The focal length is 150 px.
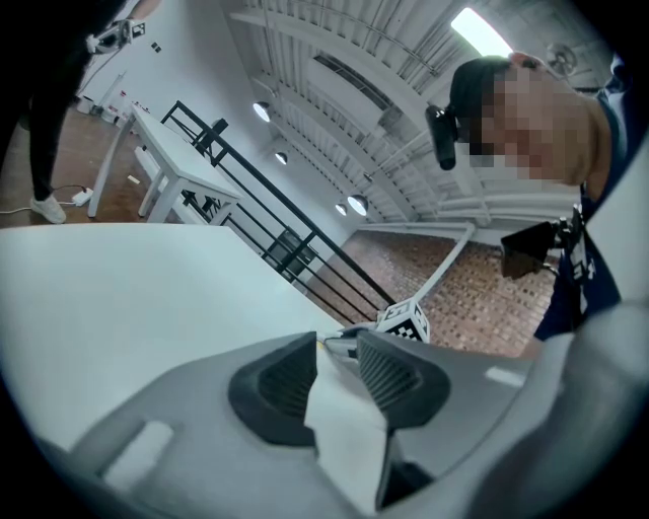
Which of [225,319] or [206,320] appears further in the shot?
[225,319]

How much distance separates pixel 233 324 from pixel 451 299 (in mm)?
1946

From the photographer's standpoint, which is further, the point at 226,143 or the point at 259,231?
the point at 259,231

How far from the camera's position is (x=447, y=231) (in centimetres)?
211.2

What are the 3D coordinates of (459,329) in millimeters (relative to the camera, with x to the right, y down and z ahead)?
(1227, 695, 1092)

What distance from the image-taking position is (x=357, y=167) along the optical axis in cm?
362.8

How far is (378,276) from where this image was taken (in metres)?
2.905

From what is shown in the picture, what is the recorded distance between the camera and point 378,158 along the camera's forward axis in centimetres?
273.2

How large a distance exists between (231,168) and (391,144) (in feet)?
17.075

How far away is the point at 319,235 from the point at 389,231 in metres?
2.999

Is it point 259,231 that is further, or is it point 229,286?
point 259,231

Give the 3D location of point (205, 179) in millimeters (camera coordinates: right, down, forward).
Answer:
(-540, -334, 515)

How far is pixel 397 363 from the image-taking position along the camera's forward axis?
66 millimetres

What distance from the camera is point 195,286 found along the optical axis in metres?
0.166

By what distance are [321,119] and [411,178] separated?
86.21 inches

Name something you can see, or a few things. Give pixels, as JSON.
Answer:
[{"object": "white tabletop", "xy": [123, 285]}]

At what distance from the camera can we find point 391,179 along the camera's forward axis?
9.770ft

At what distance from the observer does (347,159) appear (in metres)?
3.631
